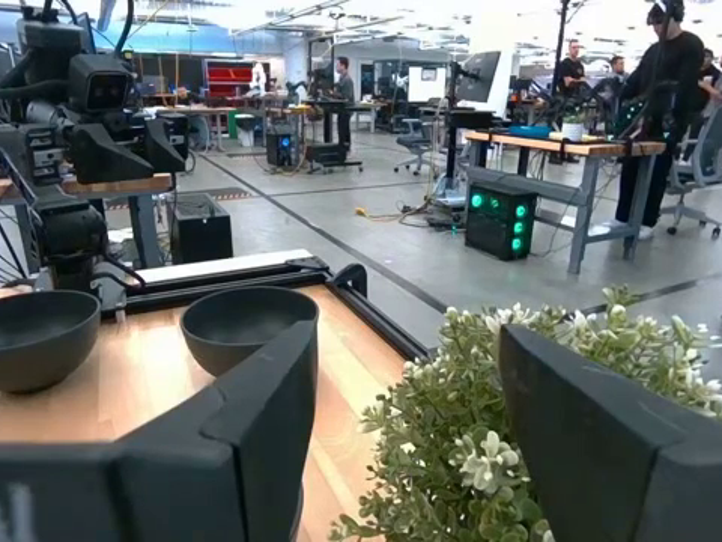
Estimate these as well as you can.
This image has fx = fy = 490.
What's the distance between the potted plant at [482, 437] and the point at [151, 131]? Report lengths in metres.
Measured in 3D, the distance from the potted plant at [482, 437] to the point at [151, 131] is 0.48m.

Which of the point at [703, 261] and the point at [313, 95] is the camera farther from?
Measured from the camera, the farther of the point at [703, 261] and the point at [313, 95] is the point at [313, 95].

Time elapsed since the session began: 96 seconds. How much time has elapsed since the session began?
The elapsed time is 96 seconds.

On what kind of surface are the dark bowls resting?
A light wooden tabletop.

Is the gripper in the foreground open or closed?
Open.

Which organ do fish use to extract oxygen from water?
Fish use their gills to extract oxygen from water.

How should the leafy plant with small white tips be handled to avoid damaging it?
Gently, without crushing its leaves.

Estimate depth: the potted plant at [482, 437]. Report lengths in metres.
Relative to the camera, the potted plant at [482, 437] sits at a depth of 0.20m.

